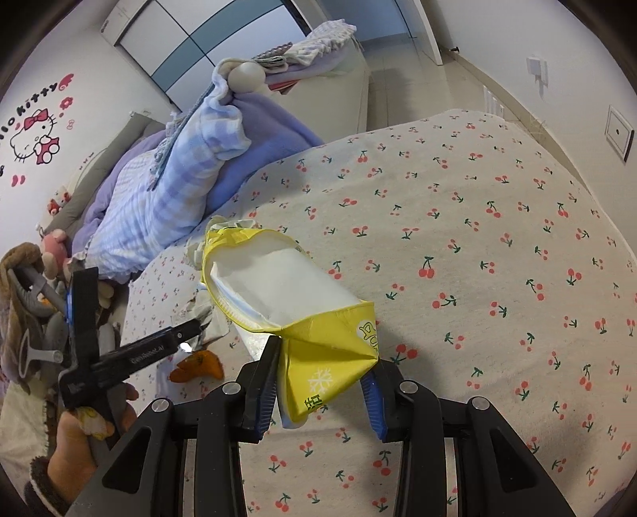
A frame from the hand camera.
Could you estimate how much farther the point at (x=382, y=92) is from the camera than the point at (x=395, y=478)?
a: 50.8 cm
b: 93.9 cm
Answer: b
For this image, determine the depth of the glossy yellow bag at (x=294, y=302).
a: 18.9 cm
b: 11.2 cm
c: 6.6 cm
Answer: b
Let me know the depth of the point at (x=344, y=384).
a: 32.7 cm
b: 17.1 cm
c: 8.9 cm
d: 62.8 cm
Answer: c
